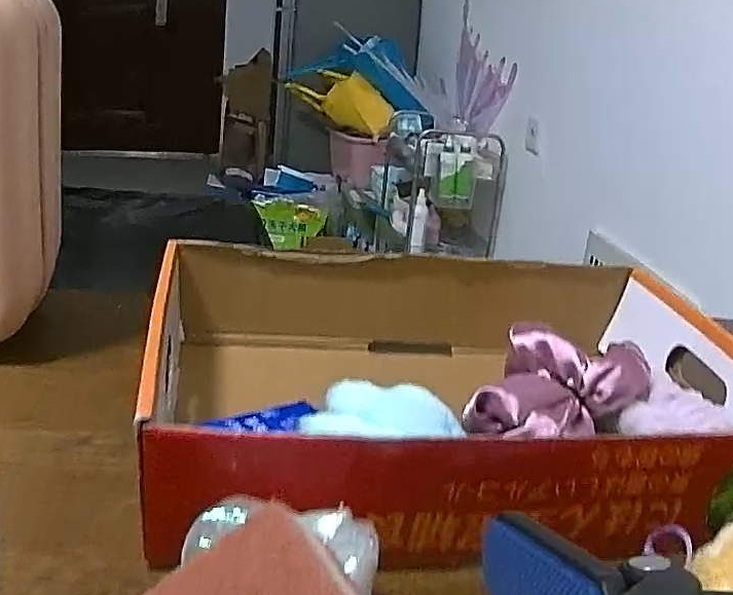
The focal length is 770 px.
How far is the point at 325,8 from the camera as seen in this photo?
2.873 m

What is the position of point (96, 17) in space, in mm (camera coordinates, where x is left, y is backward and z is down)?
(1606, -4304, -1745)

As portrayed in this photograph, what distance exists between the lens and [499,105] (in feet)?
7.040

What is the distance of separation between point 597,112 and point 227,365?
4.386ft

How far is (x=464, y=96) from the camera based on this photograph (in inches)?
95.60

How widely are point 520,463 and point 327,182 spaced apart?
265.8 cm

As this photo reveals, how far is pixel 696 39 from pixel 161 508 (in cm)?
126.2

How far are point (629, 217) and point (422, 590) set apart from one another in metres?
1.286

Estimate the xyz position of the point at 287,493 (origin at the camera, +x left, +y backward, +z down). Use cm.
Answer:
(2.9, -28.7, 7.5)

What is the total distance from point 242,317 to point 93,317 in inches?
4.48

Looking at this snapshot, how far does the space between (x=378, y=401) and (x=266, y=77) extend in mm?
4007

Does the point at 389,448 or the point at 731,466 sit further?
the point at 731,466

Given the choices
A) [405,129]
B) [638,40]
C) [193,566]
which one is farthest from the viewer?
[405,129]

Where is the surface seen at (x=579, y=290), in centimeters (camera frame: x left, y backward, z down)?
(-15.3, -53.7, -0.6)

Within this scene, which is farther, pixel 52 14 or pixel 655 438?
pixel 52 14

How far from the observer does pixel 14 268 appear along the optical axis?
421 mm

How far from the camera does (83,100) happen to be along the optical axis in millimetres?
4478

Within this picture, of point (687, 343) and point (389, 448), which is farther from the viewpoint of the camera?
point (687, 343)

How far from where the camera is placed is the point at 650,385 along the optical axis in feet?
1.355

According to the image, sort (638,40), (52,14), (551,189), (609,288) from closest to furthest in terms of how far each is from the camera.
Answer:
(52,14), (609,288), (638,40), (551,189)

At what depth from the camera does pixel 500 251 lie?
2.119 m

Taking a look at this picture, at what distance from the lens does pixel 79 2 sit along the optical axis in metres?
4.238

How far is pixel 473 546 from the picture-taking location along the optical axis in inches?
12.41
